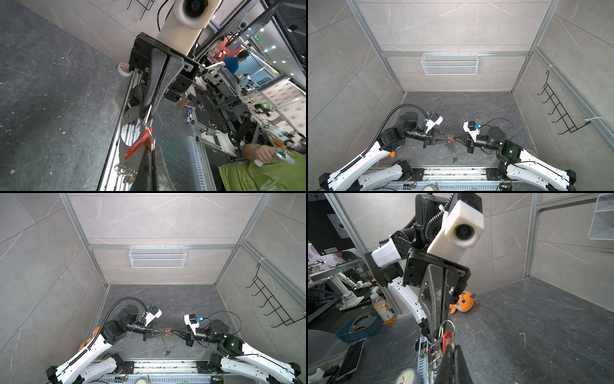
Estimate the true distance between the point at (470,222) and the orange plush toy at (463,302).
20.5 inches

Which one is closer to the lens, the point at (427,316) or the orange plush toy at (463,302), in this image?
The point at (427,316)

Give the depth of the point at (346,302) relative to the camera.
39.6 inches

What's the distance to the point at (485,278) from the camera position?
32.2 inches

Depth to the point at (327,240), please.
23.1 inches

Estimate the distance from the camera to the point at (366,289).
41.3 inches

